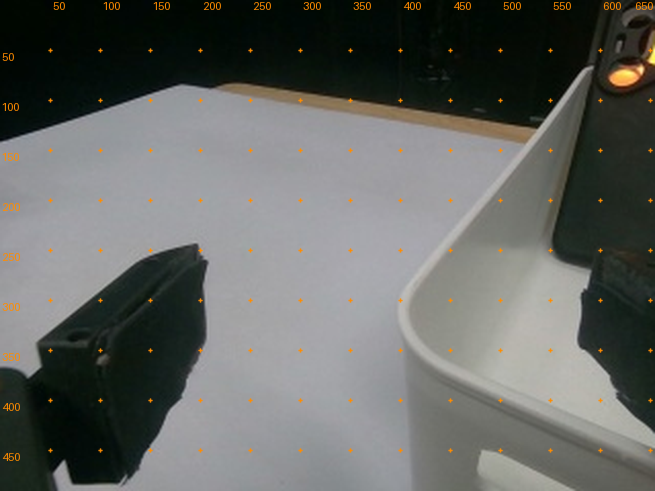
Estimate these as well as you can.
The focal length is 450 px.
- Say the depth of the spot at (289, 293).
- Depth: 26.2 cm.
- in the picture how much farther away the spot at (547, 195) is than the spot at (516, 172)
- Close to 7.3 cm.
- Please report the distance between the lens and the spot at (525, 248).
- 22.8 cm.
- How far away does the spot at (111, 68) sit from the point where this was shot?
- About 118.1 cm.
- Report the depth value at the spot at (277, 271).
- Around 28.0 cm.
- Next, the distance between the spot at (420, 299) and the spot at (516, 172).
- That's roughly 8.4 cm.
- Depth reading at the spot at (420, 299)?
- Close to 11.7 cm.
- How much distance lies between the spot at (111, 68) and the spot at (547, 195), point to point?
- Best guess: 124.1 cm.
